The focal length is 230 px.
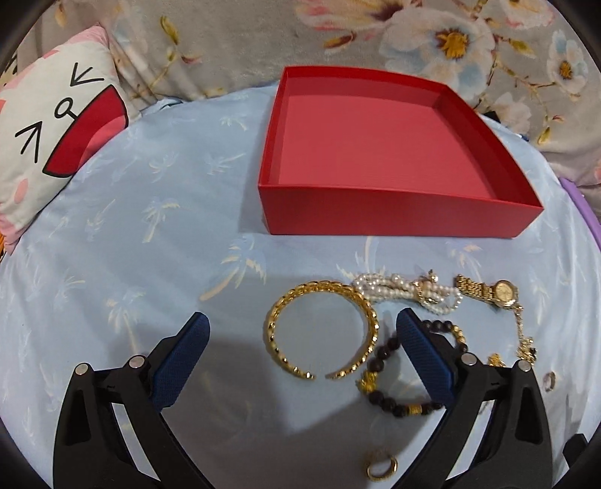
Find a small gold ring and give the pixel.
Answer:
[381,468]

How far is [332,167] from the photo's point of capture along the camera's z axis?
196 millimetres

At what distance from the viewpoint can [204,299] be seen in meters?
0.129

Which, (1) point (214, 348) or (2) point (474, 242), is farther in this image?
(2) point (474, 242)

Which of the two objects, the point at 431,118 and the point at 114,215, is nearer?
the point at 114,215

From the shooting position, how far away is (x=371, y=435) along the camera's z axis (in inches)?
3.26

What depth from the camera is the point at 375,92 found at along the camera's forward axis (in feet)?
0.871

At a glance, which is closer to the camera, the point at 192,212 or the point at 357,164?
the point at 192,212

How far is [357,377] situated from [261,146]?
0.222 m

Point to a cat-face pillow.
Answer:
[45, 124]

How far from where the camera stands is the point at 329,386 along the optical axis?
101 mm

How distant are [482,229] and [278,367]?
0.181m

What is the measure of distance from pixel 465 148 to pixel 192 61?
456 mm

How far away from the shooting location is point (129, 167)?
0.223 m

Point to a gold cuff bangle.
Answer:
(370, 320)

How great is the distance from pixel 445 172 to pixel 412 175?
0.151 feet

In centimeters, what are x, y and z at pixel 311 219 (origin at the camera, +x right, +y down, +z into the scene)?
(0.7, -1.5, 14.4)

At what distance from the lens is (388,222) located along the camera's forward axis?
0.144m

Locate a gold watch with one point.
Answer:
(503, 292)

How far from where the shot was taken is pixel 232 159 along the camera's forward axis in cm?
21.2

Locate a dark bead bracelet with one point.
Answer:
(391, 401)

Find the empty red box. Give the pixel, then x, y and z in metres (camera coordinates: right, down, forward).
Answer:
[376,222], at (0.049, -0.014, 0.145)

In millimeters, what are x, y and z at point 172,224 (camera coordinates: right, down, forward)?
(-104, -16, 167)
